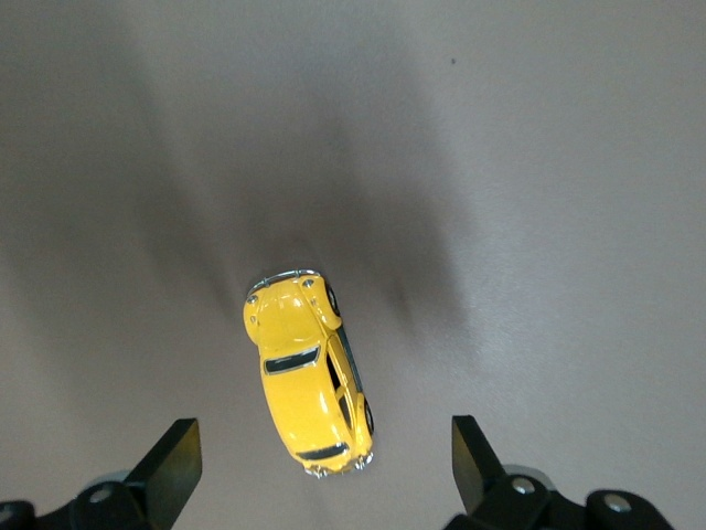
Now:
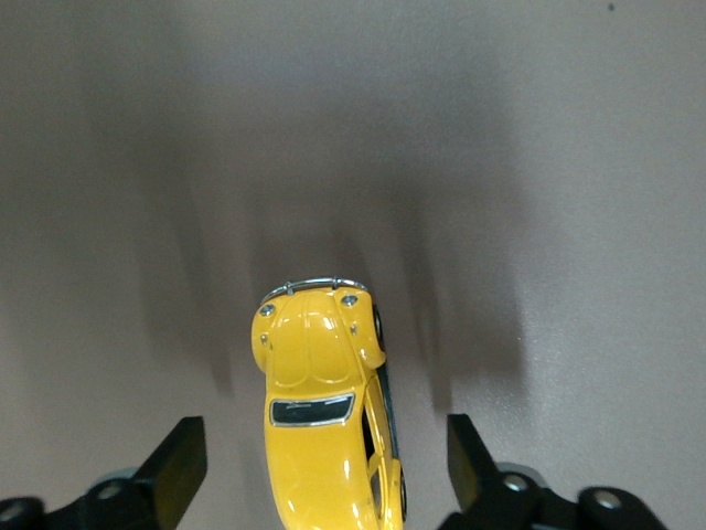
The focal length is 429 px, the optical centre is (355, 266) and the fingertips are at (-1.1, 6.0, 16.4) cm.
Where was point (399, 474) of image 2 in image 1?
[364, 402]
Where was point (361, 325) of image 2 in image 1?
[318, 298]
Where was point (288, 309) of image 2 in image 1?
[267, 297]
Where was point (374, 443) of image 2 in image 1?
[339, 378]
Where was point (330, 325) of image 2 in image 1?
[297, 303]
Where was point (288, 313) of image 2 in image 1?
[267, 299]
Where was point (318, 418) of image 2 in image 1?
[296, 364]
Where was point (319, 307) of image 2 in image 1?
[288, 292]
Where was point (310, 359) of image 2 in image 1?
[287, 328]
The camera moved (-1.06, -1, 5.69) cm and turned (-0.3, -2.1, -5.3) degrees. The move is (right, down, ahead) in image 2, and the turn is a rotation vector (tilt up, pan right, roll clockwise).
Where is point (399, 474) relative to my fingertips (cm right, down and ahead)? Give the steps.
Match in image 1: (364, 402)
Lens distortion: small
With the camera's turn undone = (364, 402) rotated by (0.3, 2.1, 5.3) degrees = (367, 401)
Shift in y = 401 - 474 = -73 px
Pixels from centre = 401 - 266 = 135 px
Depth = (focal length * move down - pixels from centre * move ahead) / shift = (429 * (-1) - 135 * 5.69) / (-73) = (-429 - 768.15) / (-73) = -1197.15 / (-73) = 16.4 cm
Right of the camera = (x - centre x) * depth / focal length = (399 - 355) * 16.4 / 429 = 1.7 cm
Down from the camera = (y - centre y) * depth / focal length = (474 - 266) * 16.4 / 429 = 8.0 cm
From the fingertips = (right, down, depth) - fingertips = (1.7, 8.0, 16.4) - (-1.1, 6.0, 16.4) = (2.8, 2.0, 0.0) cm
Between the fingers? no
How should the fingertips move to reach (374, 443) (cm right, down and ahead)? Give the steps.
Match in image 1: (339, 378)
Lens distortion: small
With the camera's turn undone = (339, 378) rotated by (0.3, 2.1, 5.3) degrees = (345, 374)
Shift in y = 374 - 443 = -69 px
Pixels from centre = 374 - 266 = 108 px
Depth = (focal length * move down - pixels from centre * move ahead) / shift = (429 * (-1) - 108 * 5.69) / (-69) = (-429 - 614.52) / (-69) = -1043.52 / (-69) = 15.1 cm
Right of the camera = (x - centre x) * depth / focal length = (374 - 355) * 15.1 / 429 = 0.7 cm
Down from the camera = (y - centre y) * depth / focal length = (443 - 266) * 15.1 / 429 = 6.2 cm
From the fingertips = (right, down, depth) - fingertips = (0.7, 6.2, 15.1) - (-1.1, 6.0, 16.4) = (1.8, 0.2, -1.3) cm
Between the fingers? yes
